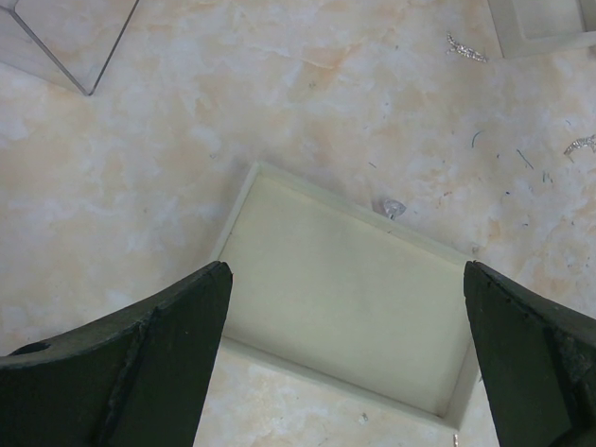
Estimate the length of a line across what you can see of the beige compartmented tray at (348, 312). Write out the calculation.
True size ≈ 13.7 cm
Edge pixels: (320, 385), (382, 215)
Size in the image = √((382 - 320)² + (385 - 215)²) = 181 px
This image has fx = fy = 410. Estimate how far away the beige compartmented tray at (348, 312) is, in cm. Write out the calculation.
Depth = focal length × true size / size in the image = 410 × 13.7 / 181 = 31.0 cm
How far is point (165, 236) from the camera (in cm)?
30.0
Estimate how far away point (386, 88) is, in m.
0.36
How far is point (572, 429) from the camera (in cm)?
7.8
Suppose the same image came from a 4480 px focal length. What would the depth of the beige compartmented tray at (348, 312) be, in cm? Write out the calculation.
Depth = focal length × true size / size in the image = 4480 × 13.7 / 181 = 339.1 cm
